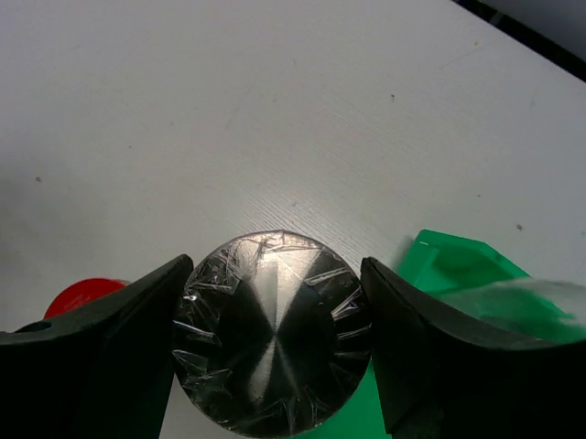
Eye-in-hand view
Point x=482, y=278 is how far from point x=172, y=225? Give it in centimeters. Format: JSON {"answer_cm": 31}
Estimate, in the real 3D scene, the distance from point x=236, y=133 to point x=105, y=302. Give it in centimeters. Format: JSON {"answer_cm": 33}
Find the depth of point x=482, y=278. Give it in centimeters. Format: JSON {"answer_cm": 34}
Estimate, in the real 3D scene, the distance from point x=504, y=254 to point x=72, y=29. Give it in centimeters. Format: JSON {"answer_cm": 56}
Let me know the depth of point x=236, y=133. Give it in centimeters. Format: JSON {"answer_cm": 40}
